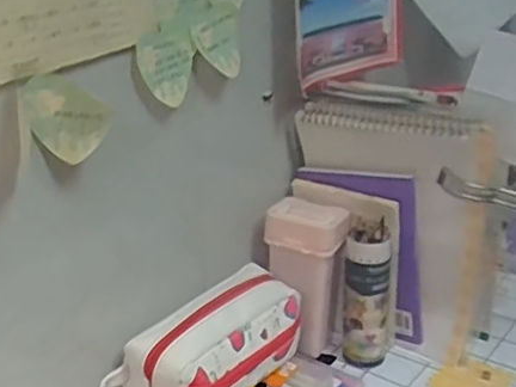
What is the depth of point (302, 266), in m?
0.778
